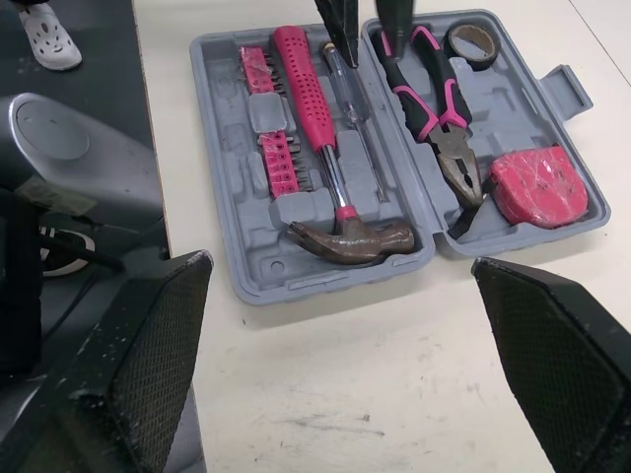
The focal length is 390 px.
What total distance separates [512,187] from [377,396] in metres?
0.15

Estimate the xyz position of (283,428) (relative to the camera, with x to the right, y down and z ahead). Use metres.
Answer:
(-0.017, 0.099, 0.202)

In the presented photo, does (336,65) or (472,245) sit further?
(336,65)

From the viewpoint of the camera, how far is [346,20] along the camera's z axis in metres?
0.17

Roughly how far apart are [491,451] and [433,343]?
64 mm

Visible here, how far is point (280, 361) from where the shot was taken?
0.21 metres

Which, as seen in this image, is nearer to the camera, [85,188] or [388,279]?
[388,279]

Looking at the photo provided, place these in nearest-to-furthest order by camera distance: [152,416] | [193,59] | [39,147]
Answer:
[152,416], [193,59], [39,147]

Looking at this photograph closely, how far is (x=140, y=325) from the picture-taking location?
0.204 ft

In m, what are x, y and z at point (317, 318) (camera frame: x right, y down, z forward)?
(0.001, 0.046, 0.224)

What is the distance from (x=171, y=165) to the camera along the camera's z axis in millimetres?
251

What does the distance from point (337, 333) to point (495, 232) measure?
124 millimetres

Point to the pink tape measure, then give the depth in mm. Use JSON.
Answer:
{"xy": [539, 184], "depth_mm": 245}

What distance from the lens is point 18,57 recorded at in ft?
3.56

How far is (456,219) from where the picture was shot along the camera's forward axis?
24.8 cm

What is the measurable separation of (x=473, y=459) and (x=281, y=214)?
17.1 centimetres

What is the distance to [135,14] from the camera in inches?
11.73

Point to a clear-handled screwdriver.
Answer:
(355,118)

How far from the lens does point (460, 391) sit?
0.22 m
